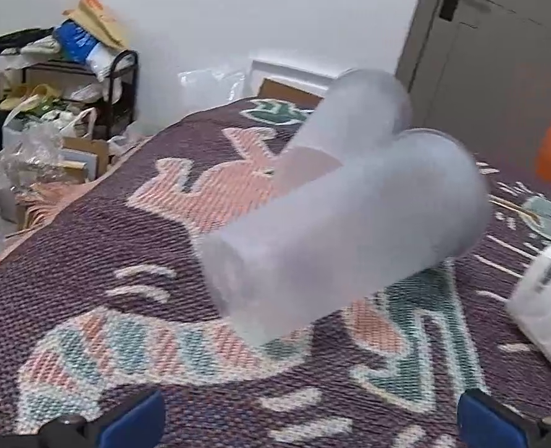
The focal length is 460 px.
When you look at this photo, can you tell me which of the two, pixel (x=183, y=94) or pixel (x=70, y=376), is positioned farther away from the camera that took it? pixel (x=183, y=94)
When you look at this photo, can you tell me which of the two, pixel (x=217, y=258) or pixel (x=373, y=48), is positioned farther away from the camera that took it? pixel (x=373, y=48)
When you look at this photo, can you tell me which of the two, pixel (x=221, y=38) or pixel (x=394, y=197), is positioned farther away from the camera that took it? pixel (x=221, y=38)
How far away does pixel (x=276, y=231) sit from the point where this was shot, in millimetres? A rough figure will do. 198 millimeters
